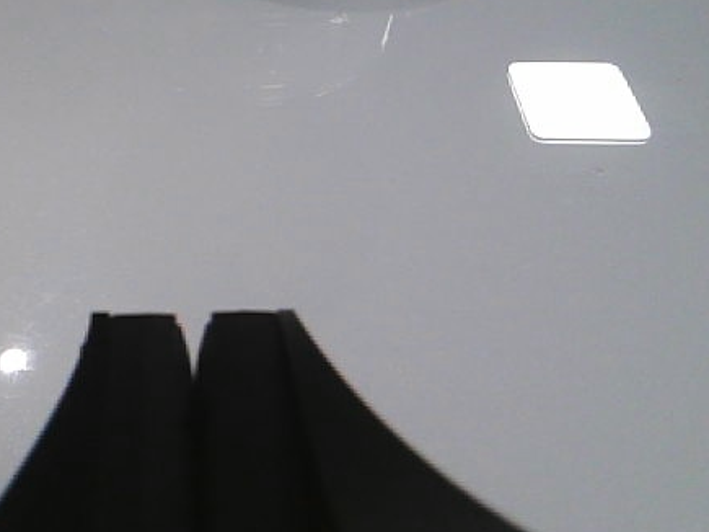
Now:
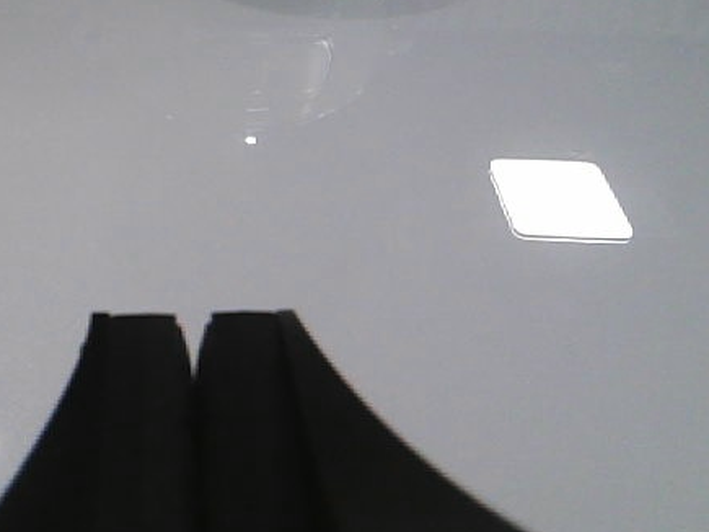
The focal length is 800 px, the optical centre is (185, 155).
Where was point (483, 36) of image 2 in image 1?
[501, 29]
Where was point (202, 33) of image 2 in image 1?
[216, 34]
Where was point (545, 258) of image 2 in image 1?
[557, 294]
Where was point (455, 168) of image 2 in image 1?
[470, 191]
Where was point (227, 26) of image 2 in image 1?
[240, 25]
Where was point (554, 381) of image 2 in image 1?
[562, 432]
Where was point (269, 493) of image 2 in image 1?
on the gripper
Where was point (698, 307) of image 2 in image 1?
[705, 346]
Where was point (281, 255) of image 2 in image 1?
[297, 297]
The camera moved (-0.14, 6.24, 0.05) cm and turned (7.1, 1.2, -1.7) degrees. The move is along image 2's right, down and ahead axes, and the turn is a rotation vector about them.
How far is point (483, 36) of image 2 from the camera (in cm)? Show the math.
Same point in image 1: (501, 29)
Lens distortion: small
With the camera's turn undone = (501, 29) rotated by (-7.1, -1.2, 1.7) degrees = (481, 139)
Shift in y = 139 - 36 = 103 px
Pixels from centre = 139 - 155 = -16 px
Depth = (focal length · move down - pixels from centre · move ahead) / shift = (800 · 6.24 - (-16) · 0.05) / 103 = (4992 - (-0.8)) / 103 = 4992.8 / 103 = 48.5 cm
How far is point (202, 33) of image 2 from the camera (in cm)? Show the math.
Same point in image 1: (216, 34)
Lens distortion: small
With the camera's turn undone = (216, 34) rotated by (-7.1, -1.2, 1.7) degrees = (201, 135)
Shift in y = 135 - 33 = 102 px
Pixels from centre = 135 - 155 = -20 px
Depth = (focal length · move down - pixels from centre · move ahead) / shift = (800 · 6.24 - (-20) · 0.05) / 102 = (4992 - (-1)) / 102 = 4993 / 102 = 49.0 cm
